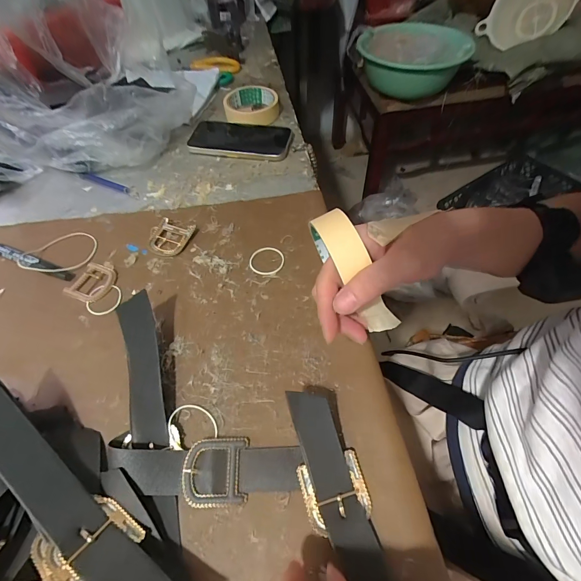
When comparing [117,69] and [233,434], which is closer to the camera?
[233,434]

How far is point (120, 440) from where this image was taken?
0.902 ft

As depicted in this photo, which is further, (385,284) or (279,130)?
(279,130)

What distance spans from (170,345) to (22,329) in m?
0.170

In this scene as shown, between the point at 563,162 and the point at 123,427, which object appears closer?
the point at 123,427

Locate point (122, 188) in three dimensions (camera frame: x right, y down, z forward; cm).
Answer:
(-23.9, -14.6, 46.6)

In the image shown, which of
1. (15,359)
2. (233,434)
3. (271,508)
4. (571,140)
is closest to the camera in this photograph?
(271,508)

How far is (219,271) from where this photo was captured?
14.82 inches

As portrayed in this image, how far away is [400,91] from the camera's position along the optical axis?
0.956 meters

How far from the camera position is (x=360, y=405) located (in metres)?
0.283

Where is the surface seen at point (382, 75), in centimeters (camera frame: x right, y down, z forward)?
(25.6, -59.6, 90.6)

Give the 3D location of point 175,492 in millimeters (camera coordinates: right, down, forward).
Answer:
(-89, 157, 253)

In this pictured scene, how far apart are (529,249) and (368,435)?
0.222 meters

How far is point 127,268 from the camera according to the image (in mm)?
388

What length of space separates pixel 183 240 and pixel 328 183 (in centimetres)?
140.1

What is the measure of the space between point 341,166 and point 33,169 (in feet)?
4.583

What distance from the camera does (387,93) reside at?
98.0 centimetres

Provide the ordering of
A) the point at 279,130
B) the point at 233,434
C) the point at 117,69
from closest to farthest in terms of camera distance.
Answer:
the point at 233,434 < the point at 279,130 < the point at 117,69

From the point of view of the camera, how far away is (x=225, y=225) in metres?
0.419

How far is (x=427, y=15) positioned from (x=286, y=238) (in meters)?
1.155

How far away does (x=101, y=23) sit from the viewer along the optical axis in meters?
0.540

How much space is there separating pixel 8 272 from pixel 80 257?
0.082 metres

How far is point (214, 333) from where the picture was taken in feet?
1.095
